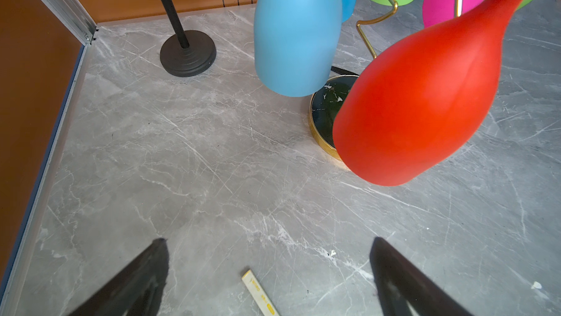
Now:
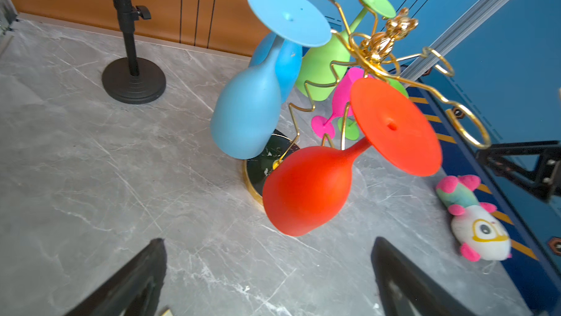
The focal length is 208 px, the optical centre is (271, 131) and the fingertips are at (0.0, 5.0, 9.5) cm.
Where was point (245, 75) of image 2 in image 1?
out of view
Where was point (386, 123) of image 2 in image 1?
out of view
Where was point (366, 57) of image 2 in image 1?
out of view
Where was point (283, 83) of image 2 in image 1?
out of view
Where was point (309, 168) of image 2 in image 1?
[405, 69]
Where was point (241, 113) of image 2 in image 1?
[283, 19]
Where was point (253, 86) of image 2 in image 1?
out of view
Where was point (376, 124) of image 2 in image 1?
out of view
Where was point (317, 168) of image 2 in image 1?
[421, 60]
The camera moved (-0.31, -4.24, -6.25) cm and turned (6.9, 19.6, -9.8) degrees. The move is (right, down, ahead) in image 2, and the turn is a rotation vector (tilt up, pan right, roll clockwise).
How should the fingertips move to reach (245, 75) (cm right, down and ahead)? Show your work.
Match in image 1: out of view, so can't triangulate
Estimated depth ~ 21.9 cm
Right of the camera ~ -2.7 cm
Down from the camera ~ -5.5 cm
Offset = (right, down, depth) - fingertips = (-2.7, -5.5, 21.9) - (0.0, 5.0, 9.5) = (-2.7, -10.5, 12.4) cm
Is that point where the fingertips would close? no
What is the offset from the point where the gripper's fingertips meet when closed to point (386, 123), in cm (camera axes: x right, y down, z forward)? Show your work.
Match in image 1: out of view, so can't triangulate
Estimated depth ~ 14.6 cm
Right of the camera = (x - centre x) * depth / focal length = (386 - 271) * 14.6 / 208 = 8.1 cm
Down from the camera = (y - centre y) * depth / focal length = (123 - 131) * 14.6 / 208 = -0.6 cm
Offset = (right, down, depth) - fingertips = (8.1, -0.6, 14.6) - (0.0, 5.0, 9.5) = (8.1, -5.6, 5.1) cm
Is that point where the fingertips would close? no
